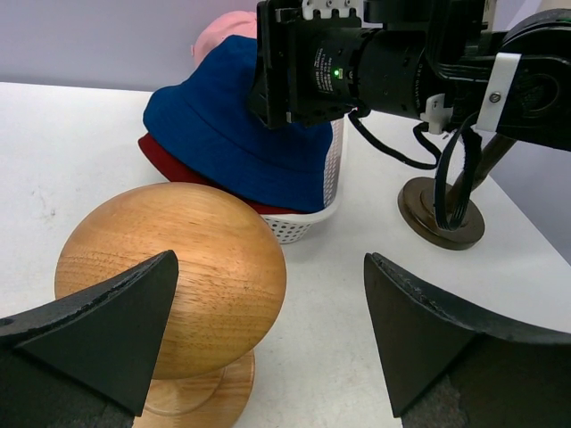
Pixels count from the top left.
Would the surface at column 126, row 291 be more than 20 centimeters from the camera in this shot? No.
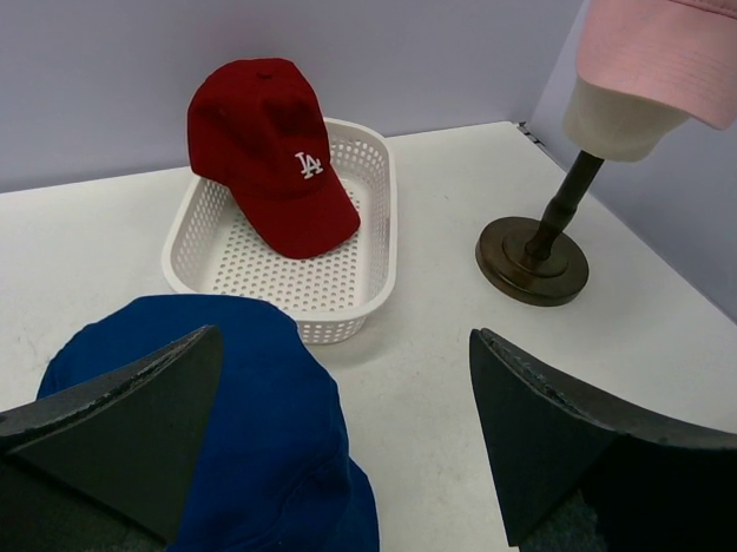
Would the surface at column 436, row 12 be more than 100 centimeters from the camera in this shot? No.
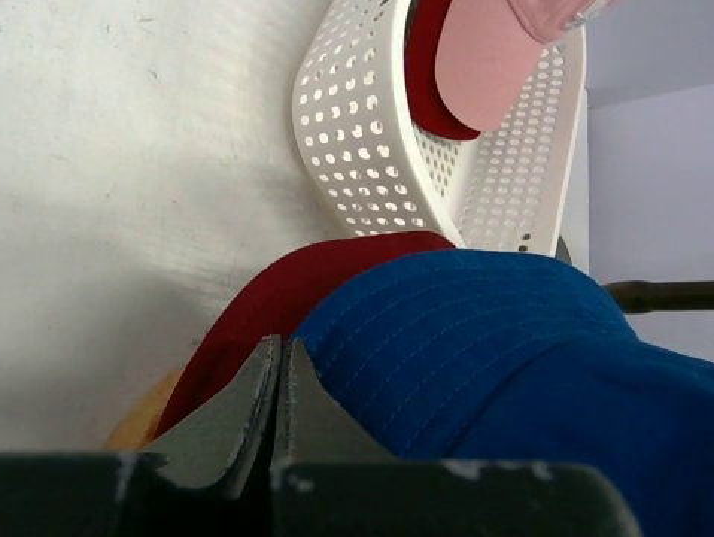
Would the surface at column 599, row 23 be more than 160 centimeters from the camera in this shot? No.
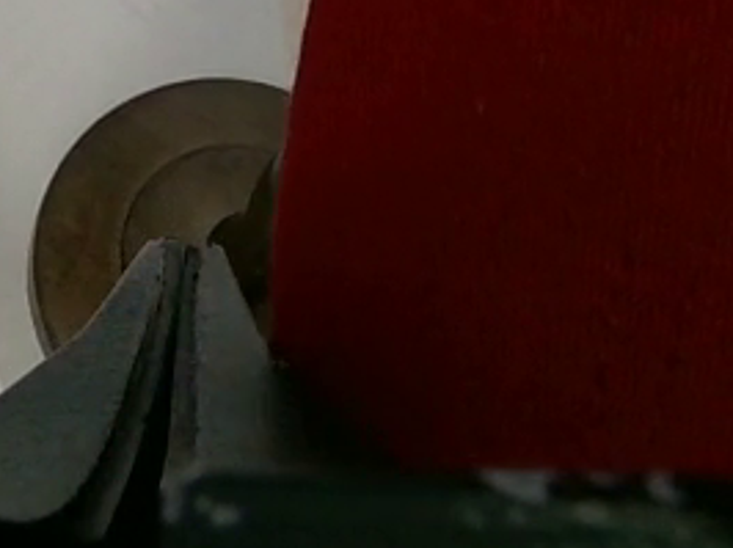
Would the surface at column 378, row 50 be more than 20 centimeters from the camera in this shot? No.
